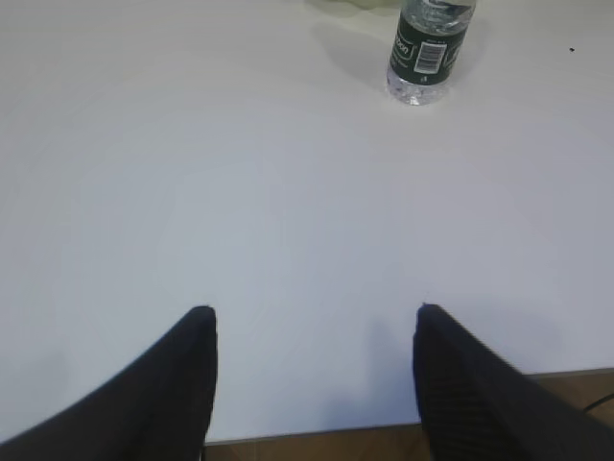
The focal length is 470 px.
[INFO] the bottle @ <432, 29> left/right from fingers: Right 96 mm
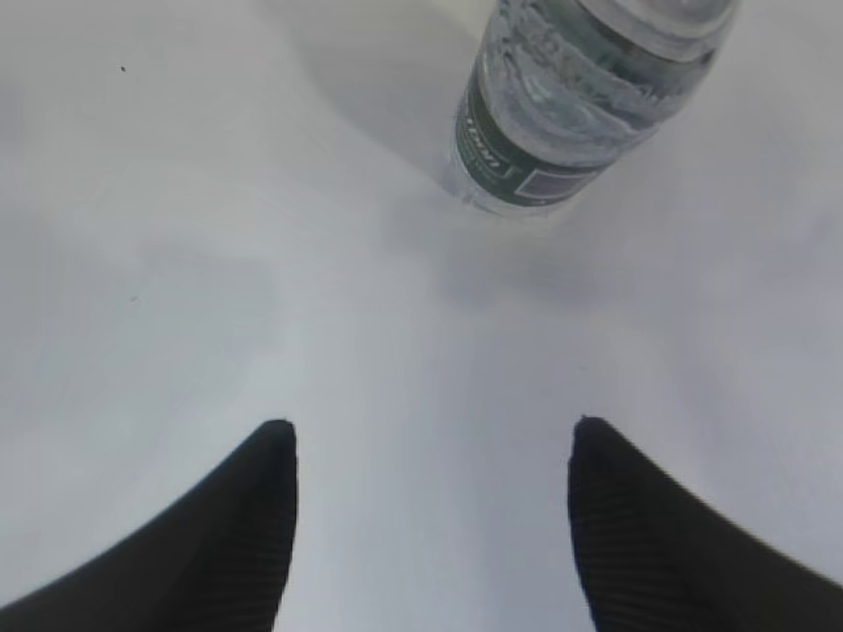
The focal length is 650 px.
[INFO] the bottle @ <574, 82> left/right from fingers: Right 34 mm
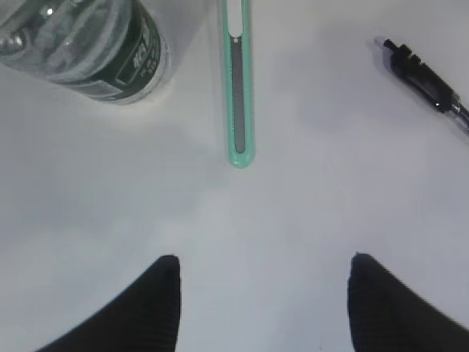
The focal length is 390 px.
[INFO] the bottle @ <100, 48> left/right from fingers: Left 65 mm
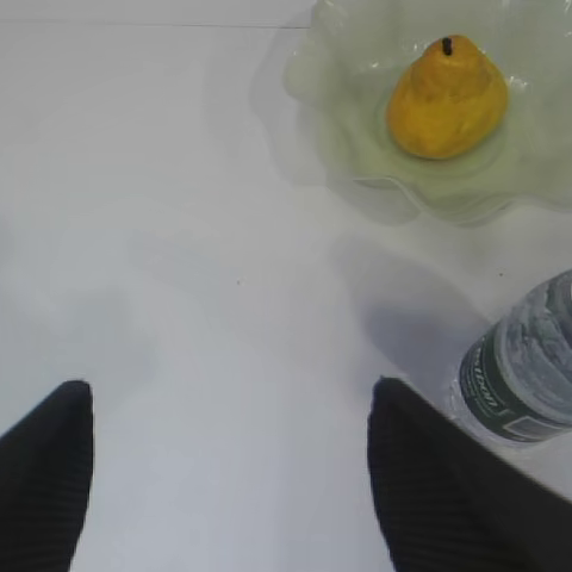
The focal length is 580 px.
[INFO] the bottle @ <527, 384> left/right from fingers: Right 125 mm
